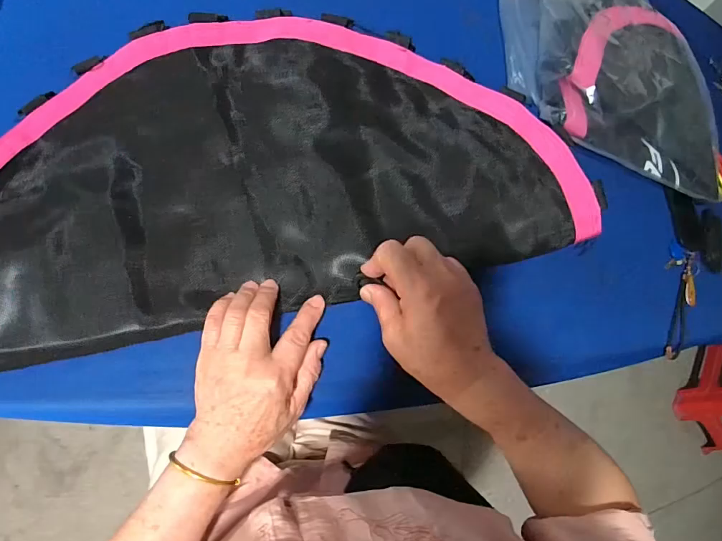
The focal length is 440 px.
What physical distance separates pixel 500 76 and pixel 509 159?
0.167m

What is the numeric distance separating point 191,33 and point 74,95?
15.7 cm

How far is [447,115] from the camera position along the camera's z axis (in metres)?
0.463

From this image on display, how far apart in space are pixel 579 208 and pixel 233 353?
0.379 meters

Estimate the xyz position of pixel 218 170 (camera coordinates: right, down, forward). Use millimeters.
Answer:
(-139, -102, 420)

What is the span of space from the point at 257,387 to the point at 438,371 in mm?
141

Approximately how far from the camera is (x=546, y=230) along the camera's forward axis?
18.25 inches

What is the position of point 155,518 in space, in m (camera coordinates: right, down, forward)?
(-0.167, 0.210, 0.301)

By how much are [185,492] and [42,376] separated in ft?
0.567

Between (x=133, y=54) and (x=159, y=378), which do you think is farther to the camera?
(x=133, y=54)

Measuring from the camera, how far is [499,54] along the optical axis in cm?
55.7

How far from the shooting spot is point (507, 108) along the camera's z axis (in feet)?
1.545

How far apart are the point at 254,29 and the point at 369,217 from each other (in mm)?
274

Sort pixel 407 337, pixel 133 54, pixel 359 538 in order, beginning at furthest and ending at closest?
pixel 133 54
pixel 407 337
pixel 359 538

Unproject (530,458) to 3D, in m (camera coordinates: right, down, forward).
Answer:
(0.150, 0.150, 0.330)

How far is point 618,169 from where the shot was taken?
0.525 m

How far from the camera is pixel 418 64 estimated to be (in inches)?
19.22

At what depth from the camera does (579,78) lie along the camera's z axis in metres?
0.499

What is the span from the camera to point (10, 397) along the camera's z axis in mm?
309

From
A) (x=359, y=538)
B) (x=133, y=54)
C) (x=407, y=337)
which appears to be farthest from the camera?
(x=133, y=54)

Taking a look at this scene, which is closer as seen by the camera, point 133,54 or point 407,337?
point 407,337

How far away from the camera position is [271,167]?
1.401ft
